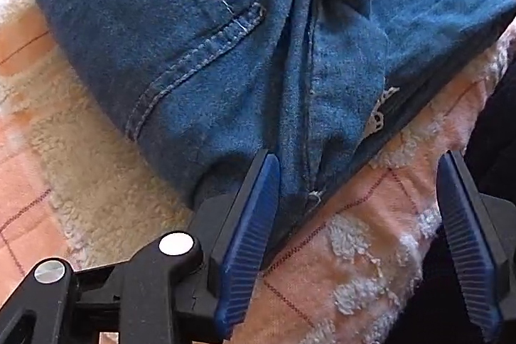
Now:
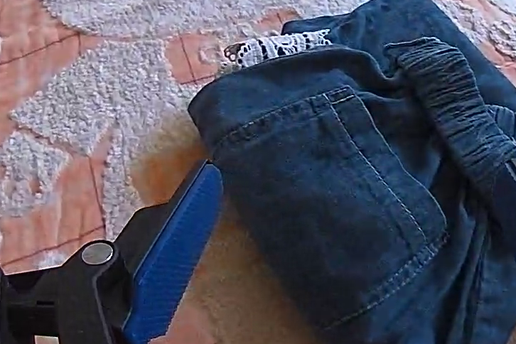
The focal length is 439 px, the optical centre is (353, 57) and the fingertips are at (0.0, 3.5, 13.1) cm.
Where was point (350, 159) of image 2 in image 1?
out of view
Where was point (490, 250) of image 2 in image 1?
[322, 23]
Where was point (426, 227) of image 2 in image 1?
out of view
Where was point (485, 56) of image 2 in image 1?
out of view
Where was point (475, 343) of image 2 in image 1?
[314, 130]
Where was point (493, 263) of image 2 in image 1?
[328, 36]
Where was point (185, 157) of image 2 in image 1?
[26, 19]
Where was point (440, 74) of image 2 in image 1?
out of view
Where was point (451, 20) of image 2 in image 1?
out of view
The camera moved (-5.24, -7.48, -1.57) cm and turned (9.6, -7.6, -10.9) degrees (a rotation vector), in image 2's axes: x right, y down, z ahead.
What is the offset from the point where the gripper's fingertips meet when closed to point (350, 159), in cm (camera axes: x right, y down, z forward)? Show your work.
In image 1: out of view, so can't triangulate
Depth by eye ≈ 19.0 cm
Right of the camera = (x - centre x) × depth / focal length = (350 - 353) × 19.0 / 439 = -0.1 cm
Down from the camera = (y - centre y) × depth / focal length = (159 - 57) × 19.0 / 439 = 4.4 cm
Offset = (right, down, depth) - fingertips = (-0.1, 4.4, 19.0) - (0.0, 3.5, 13.1) = (-0.1, 0.9, 5.9) cm
Between the fingers? no
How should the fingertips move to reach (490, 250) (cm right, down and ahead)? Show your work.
In image 1: (322, 23)
Lens distortion: too large to triangulate
Depth by eye ≈ 17.8 cm
Right of the camera ≈ 6.2 cm
Down from the camera ≈ 8.8 cm
Offset = (right, down, depth) - fingertips = (6.2, 8.8, 17.8) - (0.0, 3.5, 13.1) = (6.2, 5.3, 4.7) cm
Between the fingers? no
